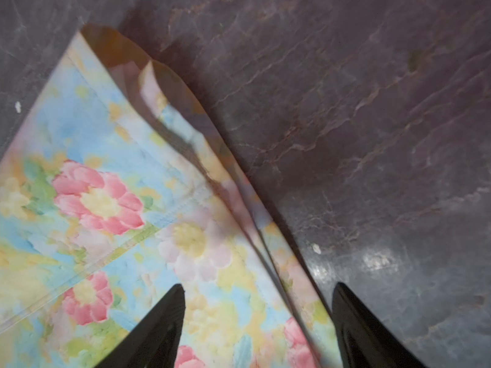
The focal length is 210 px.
Tell me how much farther the gripper must advance to line up with the layered hems seen at 230,191.
3.7 cm

Along the gripper frame's vertical axis, how far is the layered hems seen at 230,191 from where the gripper points?
Up 3.0 cm

The gripper needs to line up with the layered hems seen at 230,191; what side-to-side move does that take?
Left 1.3 cm

